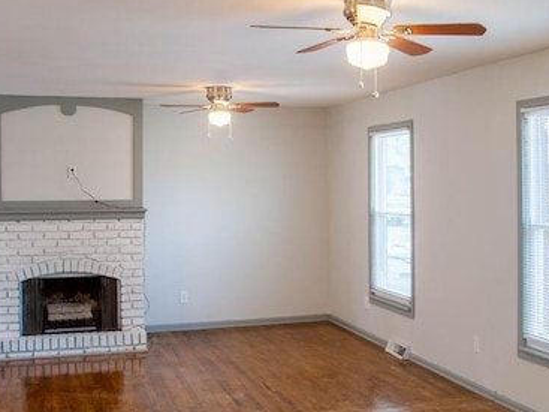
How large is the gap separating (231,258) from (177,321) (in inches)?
35.3

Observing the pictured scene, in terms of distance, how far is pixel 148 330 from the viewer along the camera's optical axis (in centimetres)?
845

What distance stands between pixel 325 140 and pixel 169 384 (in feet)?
12.3

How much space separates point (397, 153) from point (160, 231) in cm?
275

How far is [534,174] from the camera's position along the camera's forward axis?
5.07 metres

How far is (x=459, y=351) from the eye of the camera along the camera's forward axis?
595 cm

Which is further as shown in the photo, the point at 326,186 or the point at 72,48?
the point at 326,186

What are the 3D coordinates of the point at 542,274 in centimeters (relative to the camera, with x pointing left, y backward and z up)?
(-177, -502, -45)

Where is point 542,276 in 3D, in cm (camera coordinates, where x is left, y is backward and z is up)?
(-177, -502, -46)

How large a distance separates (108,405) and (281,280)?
3.50 meters

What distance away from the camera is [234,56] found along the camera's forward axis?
5163mm

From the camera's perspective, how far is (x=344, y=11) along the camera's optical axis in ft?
11.5

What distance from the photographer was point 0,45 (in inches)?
189

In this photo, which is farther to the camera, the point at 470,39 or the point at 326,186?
the point at 326,186

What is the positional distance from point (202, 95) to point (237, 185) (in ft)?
5.44

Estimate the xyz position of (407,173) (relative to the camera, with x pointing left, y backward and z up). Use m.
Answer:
(-1.21, -7.06, 0.30)

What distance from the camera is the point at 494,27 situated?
4168 mm

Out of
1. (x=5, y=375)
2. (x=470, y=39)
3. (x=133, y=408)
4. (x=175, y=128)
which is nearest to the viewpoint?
(x=470, y=39)

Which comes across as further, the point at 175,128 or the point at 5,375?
the point at 175,128

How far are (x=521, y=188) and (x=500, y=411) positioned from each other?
1.53 metres

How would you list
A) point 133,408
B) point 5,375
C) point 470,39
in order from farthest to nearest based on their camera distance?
point 5,375, point 133,408, point 470,39

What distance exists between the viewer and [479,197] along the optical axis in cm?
567

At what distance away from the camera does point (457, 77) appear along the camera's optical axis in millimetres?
5962
